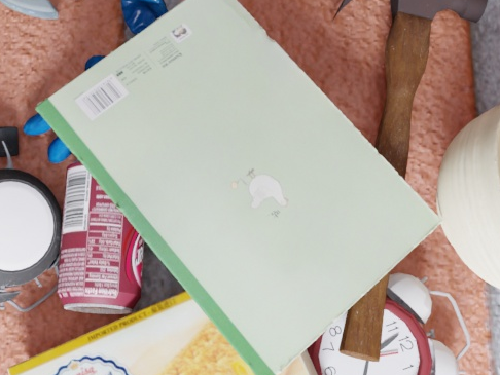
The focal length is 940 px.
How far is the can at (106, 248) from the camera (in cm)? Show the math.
Edge pixels: (82, 165), (70, 311)
True size ≈ 11.2 cm
Size in pixels = sqrt((82 - 70)^2 + (311 - 165)^2) = 146 px
Distance = focal length * true size / size in pixels = 940 * 11.2 / 146 = 72.1 cm
